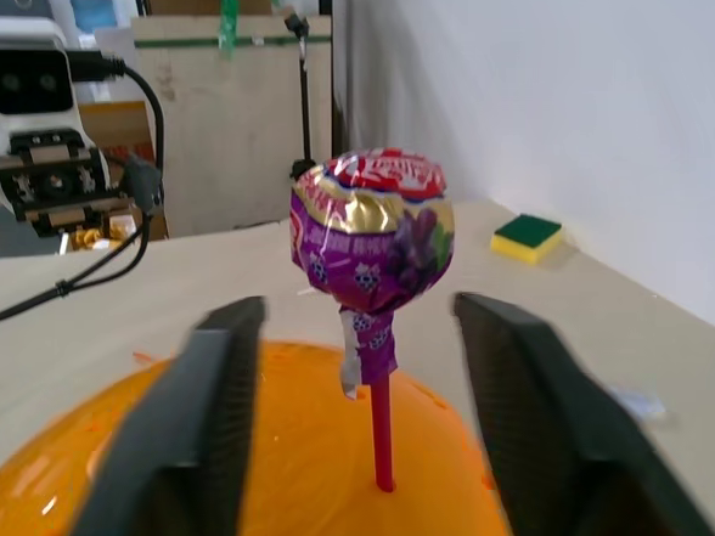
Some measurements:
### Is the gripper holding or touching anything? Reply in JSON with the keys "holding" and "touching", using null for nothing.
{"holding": null, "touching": null}

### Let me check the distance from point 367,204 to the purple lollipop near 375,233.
0.006 meters

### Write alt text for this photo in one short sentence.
A wrapped lollipop stands upright in a rounded orange base, between two blurry dark gripper fingers.

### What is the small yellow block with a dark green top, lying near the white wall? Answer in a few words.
A scrubbing sponge

